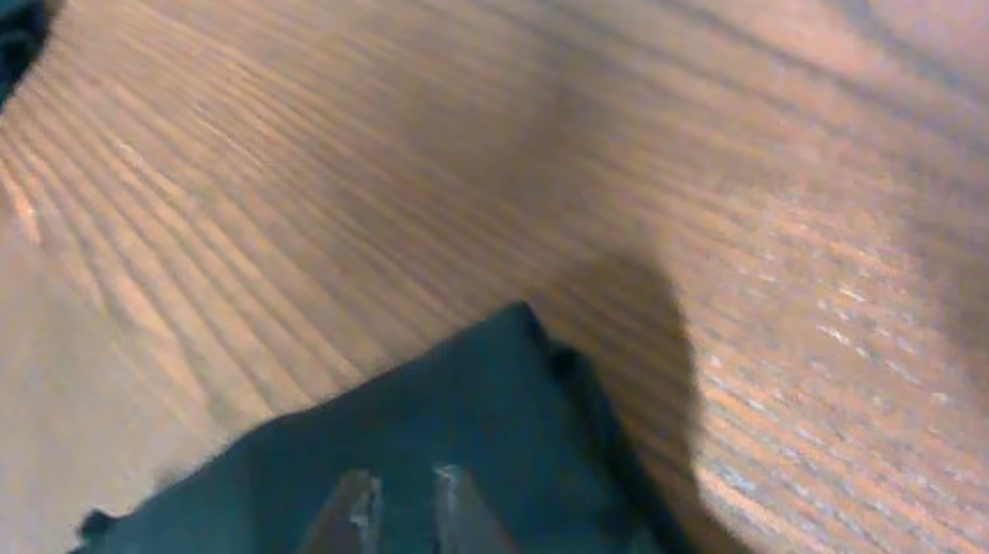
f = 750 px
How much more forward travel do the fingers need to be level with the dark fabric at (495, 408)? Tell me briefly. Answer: Around 9.7 centimetres to go.
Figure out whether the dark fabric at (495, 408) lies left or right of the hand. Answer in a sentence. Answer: For the dark fabric at (495, 408), it's right.
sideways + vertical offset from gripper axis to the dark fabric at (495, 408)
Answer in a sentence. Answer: The gripper should go 2.4 centimetres to the right and 5.3 centimetres down.
